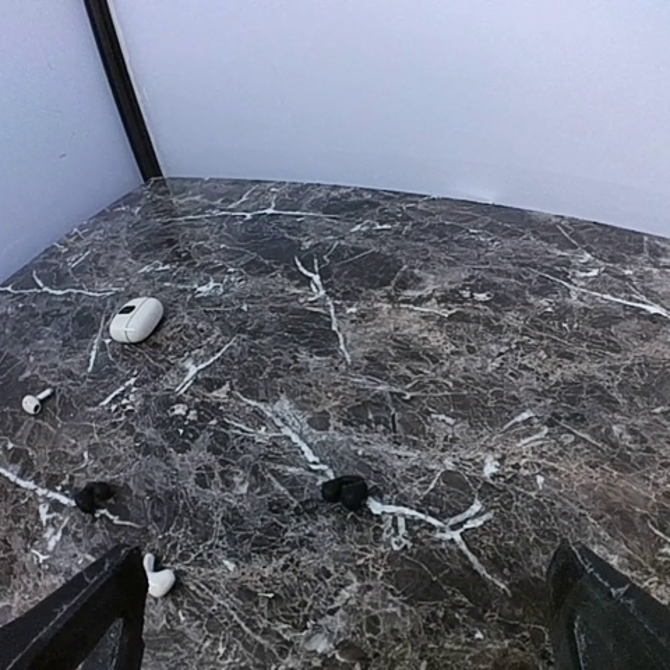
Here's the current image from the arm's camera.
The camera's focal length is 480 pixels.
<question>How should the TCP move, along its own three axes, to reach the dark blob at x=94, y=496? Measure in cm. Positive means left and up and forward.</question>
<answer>(17.1, -13.1, 14.4)</answer>
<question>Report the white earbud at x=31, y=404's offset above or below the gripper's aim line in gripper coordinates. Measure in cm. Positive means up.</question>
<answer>-12.0</answer>
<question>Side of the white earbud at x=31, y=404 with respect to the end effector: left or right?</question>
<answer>left</answer>
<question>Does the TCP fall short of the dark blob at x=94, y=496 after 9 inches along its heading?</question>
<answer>No.</answer>
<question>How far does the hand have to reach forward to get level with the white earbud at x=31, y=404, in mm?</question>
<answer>232</answer>
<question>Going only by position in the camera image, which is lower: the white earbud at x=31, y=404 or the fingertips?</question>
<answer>The fingertips.</answer>
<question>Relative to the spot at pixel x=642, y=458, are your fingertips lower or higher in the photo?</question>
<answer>Lower.</answer>
